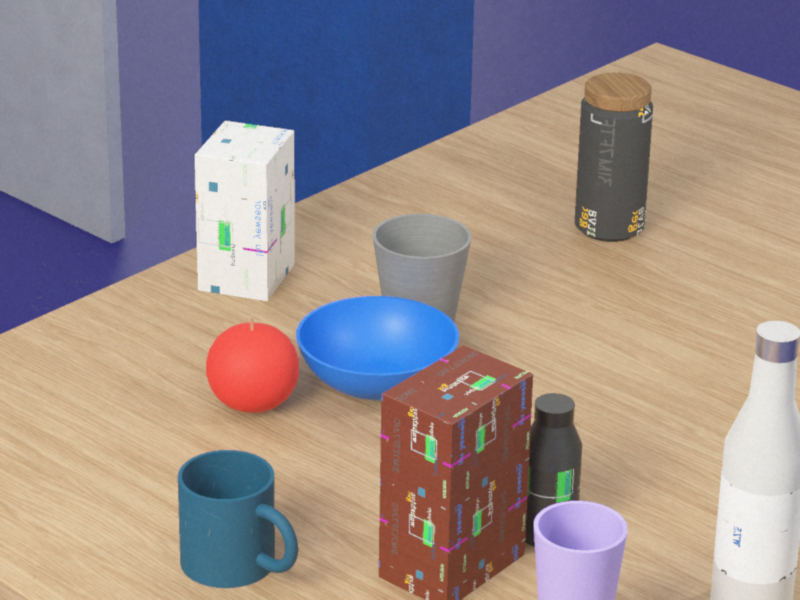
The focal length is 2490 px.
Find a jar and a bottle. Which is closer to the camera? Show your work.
Jar: at (613, 157), depth ≈ 230.7 cm
Bottle: at (762, 479), depth ≈ 175.0 cm
Comparison: 175.0 < 230.7
Closer: bottle
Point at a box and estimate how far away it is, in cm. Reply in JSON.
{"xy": [454, 474], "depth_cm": 177.2}
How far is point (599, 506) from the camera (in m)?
1.755
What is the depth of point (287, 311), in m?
2.223
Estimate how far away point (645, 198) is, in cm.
235.0
